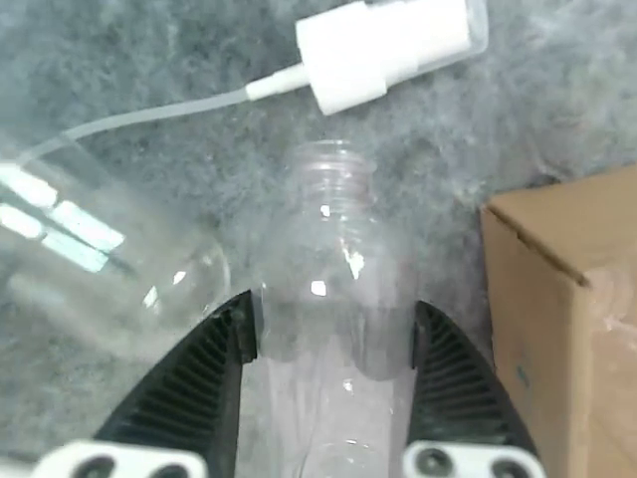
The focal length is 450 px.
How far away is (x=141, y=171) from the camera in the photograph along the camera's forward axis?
0.13m

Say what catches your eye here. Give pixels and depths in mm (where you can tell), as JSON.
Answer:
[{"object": "clear uncapped bottle", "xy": [333, 213]}, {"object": "cardboard box", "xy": [567, 300], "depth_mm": 95}]

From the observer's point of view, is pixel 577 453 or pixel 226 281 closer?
pixel 577 453

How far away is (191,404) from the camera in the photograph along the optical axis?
3.58 inches

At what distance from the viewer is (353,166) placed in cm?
13.1

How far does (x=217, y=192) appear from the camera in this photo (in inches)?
5.29

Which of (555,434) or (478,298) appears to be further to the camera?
(478,298)

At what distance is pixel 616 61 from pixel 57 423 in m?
0.22

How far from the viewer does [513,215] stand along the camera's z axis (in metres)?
0.12

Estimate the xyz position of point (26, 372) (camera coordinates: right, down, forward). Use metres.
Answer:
(-0.106, 0.047, 0.157)

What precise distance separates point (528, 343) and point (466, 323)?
0.104ft

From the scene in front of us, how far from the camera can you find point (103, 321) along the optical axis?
149 millimetres

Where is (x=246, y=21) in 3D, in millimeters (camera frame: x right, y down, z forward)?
(-21, -57, 118)

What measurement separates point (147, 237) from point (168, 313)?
27 millimetres

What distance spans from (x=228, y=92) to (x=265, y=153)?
0.02 m

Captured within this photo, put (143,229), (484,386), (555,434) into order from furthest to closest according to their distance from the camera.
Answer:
(143,229)
(555,434)
(484,386)

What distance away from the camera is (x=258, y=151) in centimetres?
13.0

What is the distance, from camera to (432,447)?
0.256 feet
